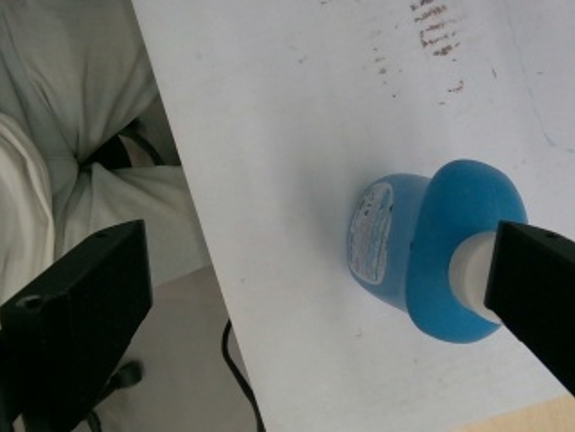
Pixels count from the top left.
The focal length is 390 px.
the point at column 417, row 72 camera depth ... 33.0 centimeters.
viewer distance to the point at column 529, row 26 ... 33.2 centimeters.
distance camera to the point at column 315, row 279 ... 33.1 centimeters.
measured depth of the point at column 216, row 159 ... 32.8 centimeters.
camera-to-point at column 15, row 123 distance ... 39.0 centimeters.
